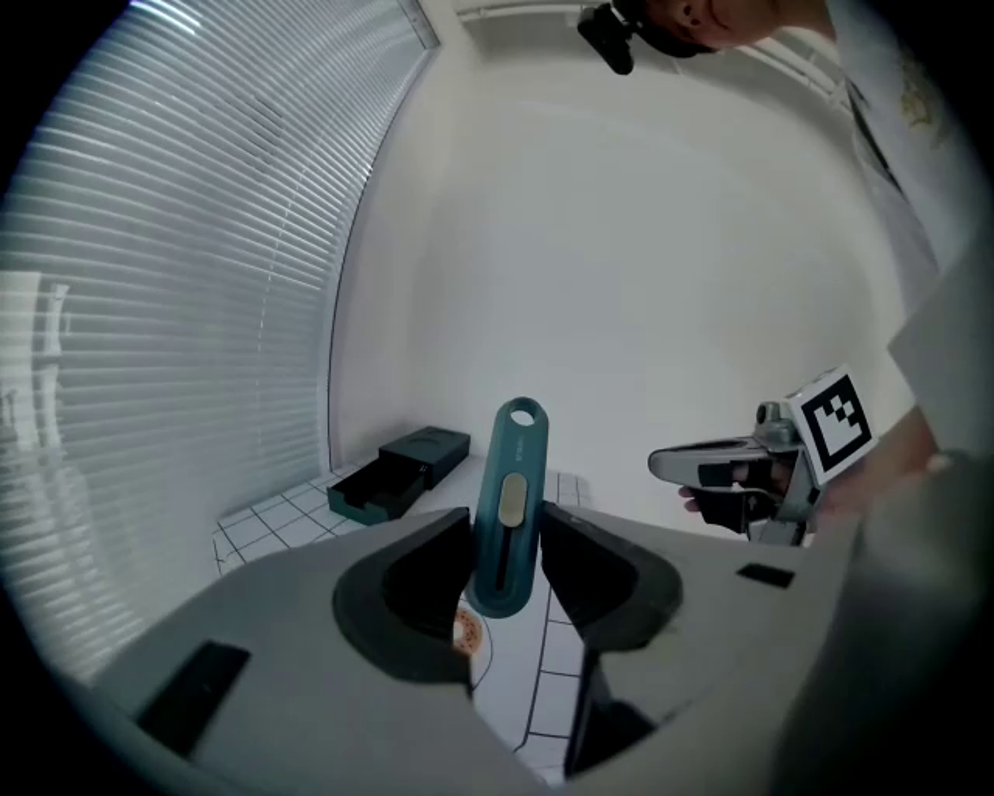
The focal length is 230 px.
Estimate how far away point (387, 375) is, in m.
0.635
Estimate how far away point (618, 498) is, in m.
0.613
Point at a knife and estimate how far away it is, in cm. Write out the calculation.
Location: (508, 502)
Edges: (479, 504), (540, 510)
Size in pixels = √((540 - 479)² + (510 - 504)²) = 61 px
True size ≈ 2.6 cm
Distance from the camera = focal length × true size / size in pixels = 230 × 2.6 / 61 = 9.8 cm
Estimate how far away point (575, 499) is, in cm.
51.1
